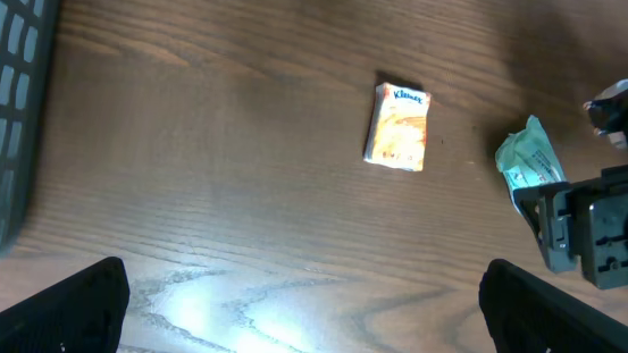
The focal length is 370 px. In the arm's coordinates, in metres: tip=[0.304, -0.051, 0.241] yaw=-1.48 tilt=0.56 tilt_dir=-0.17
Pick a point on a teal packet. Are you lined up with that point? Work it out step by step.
Teal packet: pixel (529, 166)
Where the gripper would land: (259, 207)
Offset right in the image: about 0.244 m
Offset up in the image: about 0.040 m
Image right, in the arm's axes = (cos(yaw), sin(yaw)) = (cos(-1.48), sin(-1.48)) = (0.091, -0.996)
Image up, in the arm's axes = (-sin(yaw), cos(yaw)) = (0.996, 0.091)
Move = offset right * image right + offset up * image up = 0.244 * (0.091, -0.996) + 0.040 * (0.996, 0.091) = (0.062, -0.239) m
Goal = tip + move = (0.304, -0.051) + (0.062, -0.239) = (0.366, -0.290) m
Length of the move = sqrt(0.062^2 + (-0.239)^2) = 0.247 m
Lined up (within 0.02 m)? 0.247 >= 0.02, so no
